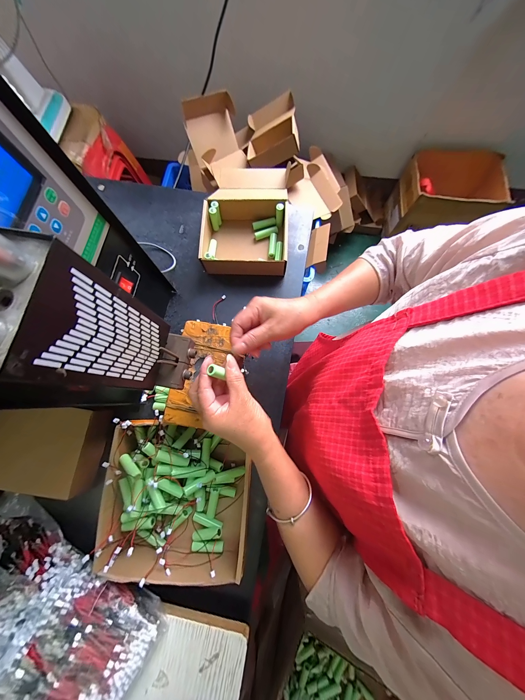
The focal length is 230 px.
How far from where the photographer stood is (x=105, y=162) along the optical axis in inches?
36.49

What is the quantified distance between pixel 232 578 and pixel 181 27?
1736 millimetres

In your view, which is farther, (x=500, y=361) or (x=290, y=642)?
(x=290, y=642)

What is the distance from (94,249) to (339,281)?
0.307 meters

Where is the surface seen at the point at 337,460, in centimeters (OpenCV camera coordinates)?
(7.7, 11.4, 24.0)

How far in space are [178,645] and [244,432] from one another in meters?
0.338

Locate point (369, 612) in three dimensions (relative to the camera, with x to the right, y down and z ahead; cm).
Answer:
(9.5, 23.5, 20.9)

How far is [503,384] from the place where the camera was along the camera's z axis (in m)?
0.152

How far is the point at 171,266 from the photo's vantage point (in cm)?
47.8

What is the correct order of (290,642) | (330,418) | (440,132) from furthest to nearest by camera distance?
(440,132)
(290,642)
(330,418)

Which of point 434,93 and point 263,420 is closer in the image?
point 263,420

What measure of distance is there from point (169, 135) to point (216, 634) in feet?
6.049

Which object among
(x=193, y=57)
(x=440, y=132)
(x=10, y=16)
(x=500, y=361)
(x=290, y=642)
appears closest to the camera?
(x=500, y=361)

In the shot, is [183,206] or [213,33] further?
[213,33]

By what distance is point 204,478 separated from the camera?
35.5cm

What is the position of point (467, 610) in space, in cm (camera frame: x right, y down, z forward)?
(12.7, 16.0, 14.4)

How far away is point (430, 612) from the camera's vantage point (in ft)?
0.517

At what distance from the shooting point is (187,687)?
1.011 ft

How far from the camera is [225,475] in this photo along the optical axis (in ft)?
1.217

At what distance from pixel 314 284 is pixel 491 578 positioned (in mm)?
1263

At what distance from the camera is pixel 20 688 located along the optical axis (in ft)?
0.879

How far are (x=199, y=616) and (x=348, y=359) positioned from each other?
16.42 inches

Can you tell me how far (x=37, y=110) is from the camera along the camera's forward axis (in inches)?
33.08
